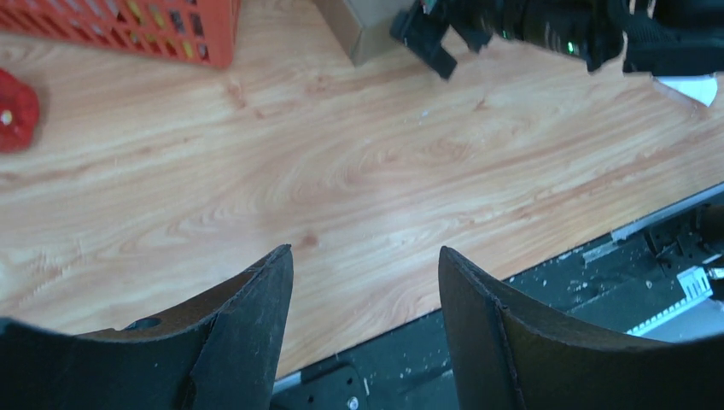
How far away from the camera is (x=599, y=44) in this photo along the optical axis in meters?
0.252

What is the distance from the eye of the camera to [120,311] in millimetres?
331

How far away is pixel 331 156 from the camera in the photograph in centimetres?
39.7

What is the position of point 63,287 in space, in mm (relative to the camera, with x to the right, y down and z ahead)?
(-270, 70, 323)

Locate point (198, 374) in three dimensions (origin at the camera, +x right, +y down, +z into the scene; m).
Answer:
(-0.031, 0.030, 0.066)

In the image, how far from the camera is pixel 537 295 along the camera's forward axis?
42.9 cm

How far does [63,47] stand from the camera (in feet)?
1.145

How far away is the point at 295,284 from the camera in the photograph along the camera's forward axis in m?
0.370

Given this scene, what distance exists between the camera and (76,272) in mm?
327

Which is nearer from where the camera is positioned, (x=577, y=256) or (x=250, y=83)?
(x=250, y=83)

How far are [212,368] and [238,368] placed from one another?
16 millimetres

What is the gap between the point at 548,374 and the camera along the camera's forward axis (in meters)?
0.059

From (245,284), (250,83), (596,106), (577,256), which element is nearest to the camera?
(245,284)

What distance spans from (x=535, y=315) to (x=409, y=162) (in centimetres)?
34.2

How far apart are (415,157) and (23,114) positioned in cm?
36.5

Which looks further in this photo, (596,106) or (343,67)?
(596,106)

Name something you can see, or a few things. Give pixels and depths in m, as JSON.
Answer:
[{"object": "desk", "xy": [341, 189], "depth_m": 0.395}]

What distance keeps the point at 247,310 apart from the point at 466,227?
0.360 meters
